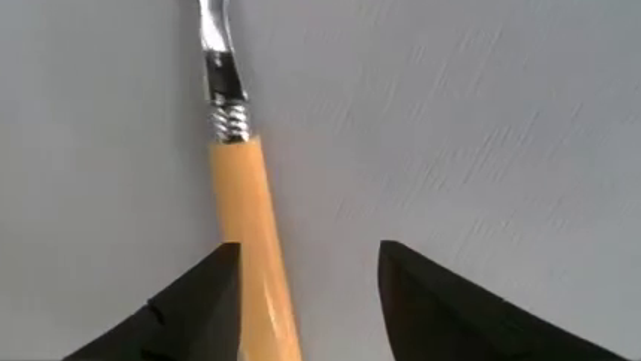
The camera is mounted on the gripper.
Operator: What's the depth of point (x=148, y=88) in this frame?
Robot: 12.5 cm.
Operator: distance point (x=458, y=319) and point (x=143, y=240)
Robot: 10.4 cm.
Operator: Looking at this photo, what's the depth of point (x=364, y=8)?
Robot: 11.5 cm.
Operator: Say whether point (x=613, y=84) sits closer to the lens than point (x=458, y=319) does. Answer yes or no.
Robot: No.
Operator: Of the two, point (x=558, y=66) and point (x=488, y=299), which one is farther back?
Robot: Point (x=558, y=66).
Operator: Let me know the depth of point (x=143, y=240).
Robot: 14.5 cm.
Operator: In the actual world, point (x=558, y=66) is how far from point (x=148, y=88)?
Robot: 10.2 cm.
